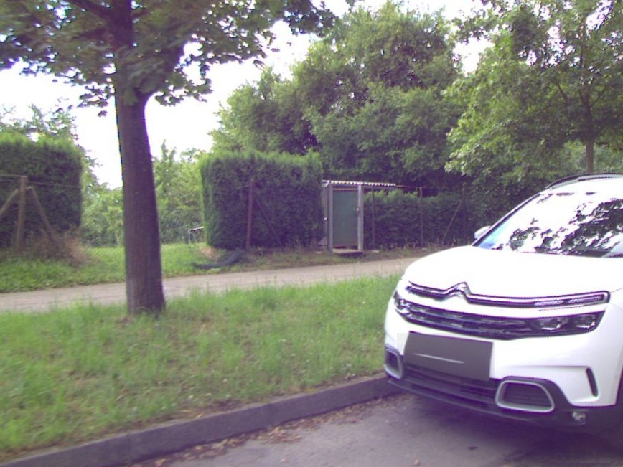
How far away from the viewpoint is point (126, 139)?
6840 mm

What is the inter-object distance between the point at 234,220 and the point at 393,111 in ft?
31.6

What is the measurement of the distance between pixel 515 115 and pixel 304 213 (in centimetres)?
702

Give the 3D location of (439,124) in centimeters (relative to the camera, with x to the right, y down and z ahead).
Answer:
(396, -324, 2180)

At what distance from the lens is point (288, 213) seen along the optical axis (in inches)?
683

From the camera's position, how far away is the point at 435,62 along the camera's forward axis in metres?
22.5

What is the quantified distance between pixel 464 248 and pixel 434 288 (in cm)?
74

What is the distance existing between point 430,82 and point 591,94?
11.1 metres

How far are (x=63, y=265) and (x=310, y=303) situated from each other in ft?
25.1

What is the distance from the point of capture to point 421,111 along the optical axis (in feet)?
73.2

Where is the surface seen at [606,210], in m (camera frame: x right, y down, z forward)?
(2.59, -0.19, 6.20)

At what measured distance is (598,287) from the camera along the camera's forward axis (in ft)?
13.3

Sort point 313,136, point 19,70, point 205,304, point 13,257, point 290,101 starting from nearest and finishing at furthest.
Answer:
point 19,70 < point 205,304 < point 13,257 < point 290,101 < point 313,136

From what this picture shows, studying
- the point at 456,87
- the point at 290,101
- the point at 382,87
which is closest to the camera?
the point at 456,87

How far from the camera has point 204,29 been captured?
5180mm

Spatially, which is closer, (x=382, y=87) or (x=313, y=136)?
(x=382, y=87)

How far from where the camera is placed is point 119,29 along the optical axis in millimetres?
6738

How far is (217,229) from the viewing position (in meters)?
16.3

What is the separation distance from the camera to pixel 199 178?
1652 centimetres

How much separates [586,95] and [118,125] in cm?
839

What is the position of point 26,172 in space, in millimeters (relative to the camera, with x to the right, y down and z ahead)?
(-5538, -1145, 13957)

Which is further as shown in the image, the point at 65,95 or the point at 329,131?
the point at 329,131
